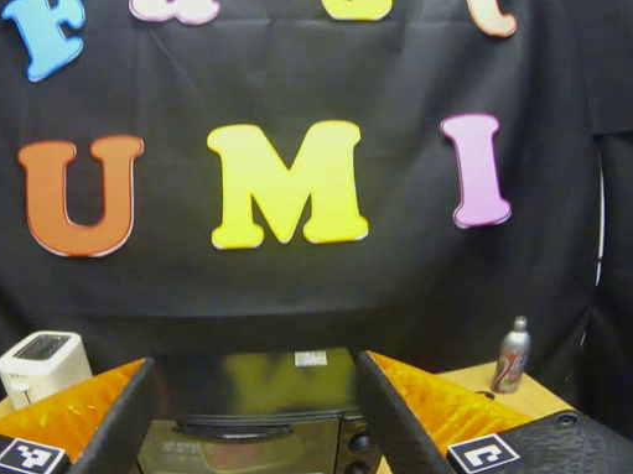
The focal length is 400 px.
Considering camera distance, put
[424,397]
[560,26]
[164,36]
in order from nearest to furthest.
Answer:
[424,397], [164,36], [560,26]

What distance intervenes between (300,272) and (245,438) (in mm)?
528

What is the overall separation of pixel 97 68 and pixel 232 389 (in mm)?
872

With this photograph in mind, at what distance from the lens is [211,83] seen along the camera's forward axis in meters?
0.843

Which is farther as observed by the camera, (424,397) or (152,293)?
(152,293)

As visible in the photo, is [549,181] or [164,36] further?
[549,181]

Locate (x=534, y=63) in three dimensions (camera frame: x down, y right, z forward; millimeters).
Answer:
(-549, 672, 940)

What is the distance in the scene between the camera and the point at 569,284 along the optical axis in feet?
3.316

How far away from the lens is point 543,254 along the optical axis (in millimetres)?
993

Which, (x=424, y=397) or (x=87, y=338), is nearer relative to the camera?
(x=424, y=397)

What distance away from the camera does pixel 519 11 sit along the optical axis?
92.4 centimetres

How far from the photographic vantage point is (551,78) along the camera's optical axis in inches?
37.10

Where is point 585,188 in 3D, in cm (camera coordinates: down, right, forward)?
(-13.3, 81.2, 97.8)

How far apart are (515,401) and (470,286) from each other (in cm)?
38.0

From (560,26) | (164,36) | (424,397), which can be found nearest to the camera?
(424,397)

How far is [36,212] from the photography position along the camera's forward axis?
789mm

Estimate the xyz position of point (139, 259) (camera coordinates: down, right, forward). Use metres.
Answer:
(0.067, -0.411, 0.860)

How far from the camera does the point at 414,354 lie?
3.205 feet

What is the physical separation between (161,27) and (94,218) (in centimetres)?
56.8

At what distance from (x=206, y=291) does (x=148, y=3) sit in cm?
84.5

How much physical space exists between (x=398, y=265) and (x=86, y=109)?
2.880ft

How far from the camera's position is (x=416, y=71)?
894mm

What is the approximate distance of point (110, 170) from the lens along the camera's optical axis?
82.5cm
